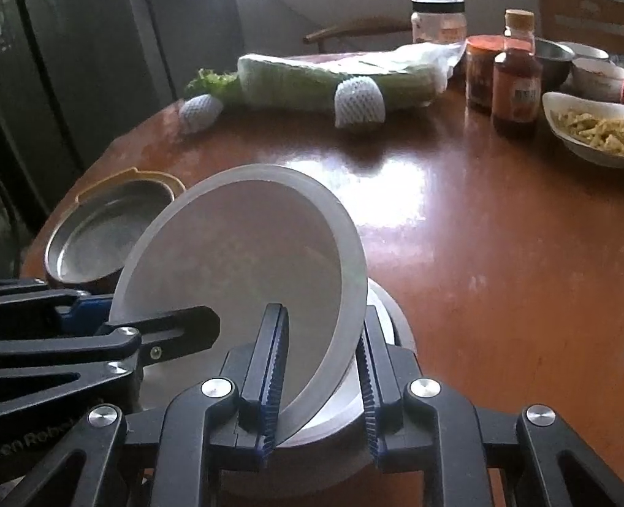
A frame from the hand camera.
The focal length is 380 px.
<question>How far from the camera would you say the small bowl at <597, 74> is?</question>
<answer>15.7 inches</answer>
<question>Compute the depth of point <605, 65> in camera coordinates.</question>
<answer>17.2 inches</answer>
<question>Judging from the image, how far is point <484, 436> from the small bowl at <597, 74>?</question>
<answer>23.3 inches</answer>
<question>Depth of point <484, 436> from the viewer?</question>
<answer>2.7 inches</answer>
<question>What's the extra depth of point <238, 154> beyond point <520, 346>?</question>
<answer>9.6 inches</answer>
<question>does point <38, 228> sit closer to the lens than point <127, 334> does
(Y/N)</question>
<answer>N</answer>
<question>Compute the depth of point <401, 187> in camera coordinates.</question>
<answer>14.1 inches</answer>
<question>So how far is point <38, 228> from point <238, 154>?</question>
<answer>65.8 inches</answer>
